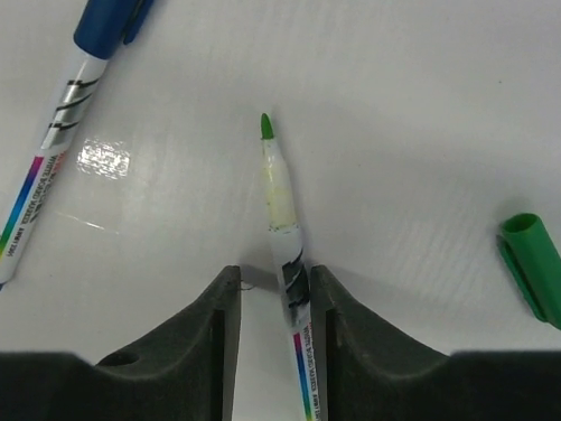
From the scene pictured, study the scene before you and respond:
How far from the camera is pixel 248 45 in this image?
123mm

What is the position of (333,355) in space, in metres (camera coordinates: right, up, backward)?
(0.010, -0.029, -0.086)

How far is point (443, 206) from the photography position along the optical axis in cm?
13.5

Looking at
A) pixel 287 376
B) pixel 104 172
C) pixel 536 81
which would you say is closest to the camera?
pixel 536 81

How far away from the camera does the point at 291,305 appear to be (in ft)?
0.477

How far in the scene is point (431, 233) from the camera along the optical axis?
13.9cm

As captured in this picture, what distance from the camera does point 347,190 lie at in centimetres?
13.7

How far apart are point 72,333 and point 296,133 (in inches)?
4.71

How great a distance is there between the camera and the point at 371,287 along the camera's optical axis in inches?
5.87

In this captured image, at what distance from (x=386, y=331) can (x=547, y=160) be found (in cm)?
7.8

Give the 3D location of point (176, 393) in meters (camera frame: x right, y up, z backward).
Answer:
(-0.013, -0.023, -0.055)

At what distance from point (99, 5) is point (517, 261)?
140mm

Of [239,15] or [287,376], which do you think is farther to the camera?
[287,376]

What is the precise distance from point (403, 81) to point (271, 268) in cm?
7.2

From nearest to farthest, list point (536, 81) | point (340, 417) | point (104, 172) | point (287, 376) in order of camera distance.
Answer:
point (340, 417)
point (536, 81)
point (104, 172)
point (287, 376)

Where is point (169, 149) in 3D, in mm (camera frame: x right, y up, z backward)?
(-34, 19, -137)

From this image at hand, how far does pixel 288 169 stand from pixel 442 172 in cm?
4.6

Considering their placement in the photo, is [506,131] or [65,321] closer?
[506,131]

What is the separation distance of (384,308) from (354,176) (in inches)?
1.96

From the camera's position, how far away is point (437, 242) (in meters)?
0.140

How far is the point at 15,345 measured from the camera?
0.175m

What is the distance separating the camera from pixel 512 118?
0.123 metres

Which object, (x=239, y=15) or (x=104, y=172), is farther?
(x=104, y=172)
